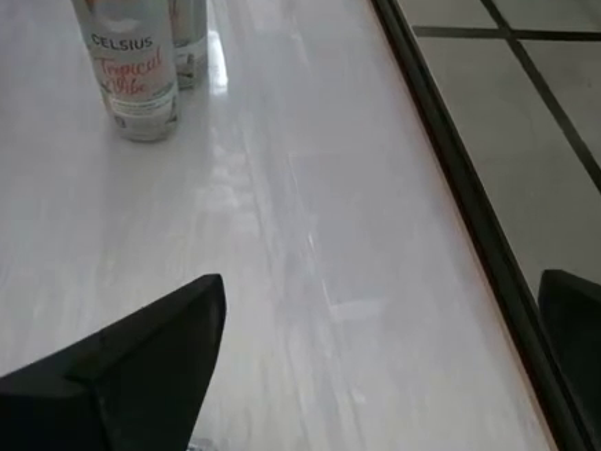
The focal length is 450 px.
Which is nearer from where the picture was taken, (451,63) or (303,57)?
(303,57)

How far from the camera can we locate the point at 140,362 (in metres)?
0.069

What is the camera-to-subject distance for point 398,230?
1.216 ft

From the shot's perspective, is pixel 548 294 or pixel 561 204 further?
pixel 561 204

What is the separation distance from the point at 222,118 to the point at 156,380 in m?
0.356

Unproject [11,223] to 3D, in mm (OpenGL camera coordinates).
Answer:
(-204, 1, -332)

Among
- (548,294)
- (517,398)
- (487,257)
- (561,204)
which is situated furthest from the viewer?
(561,204)

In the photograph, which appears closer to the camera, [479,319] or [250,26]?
[479,319]

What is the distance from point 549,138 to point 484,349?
1.709 m

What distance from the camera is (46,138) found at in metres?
0.372

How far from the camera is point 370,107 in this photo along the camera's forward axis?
1.442 ft

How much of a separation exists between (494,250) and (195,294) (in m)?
0.327

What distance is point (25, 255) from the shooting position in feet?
1.054

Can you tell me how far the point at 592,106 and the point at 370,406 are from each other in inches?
84.08

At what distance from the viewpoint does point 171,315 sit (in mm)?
82

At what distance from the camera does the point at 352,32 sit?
1.637 feet

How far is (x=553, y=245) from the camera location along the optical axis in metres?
1.443

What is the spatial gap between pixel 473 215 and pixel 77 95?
0.358 m

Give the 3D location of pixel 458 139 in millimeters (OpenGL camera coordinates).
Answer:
(151, 82, -413)

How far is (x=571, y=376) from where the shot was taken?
9.2cm

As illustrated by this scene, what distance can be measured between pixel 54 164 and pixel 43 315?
12.3cm

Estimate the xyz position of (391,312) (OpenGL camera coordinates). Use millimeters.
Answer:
(69, -66, -333)

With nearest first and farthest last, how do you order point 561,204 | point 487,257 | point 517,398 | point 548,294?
point 548,294 → point 517,398 → point 487,257 → point 561,204
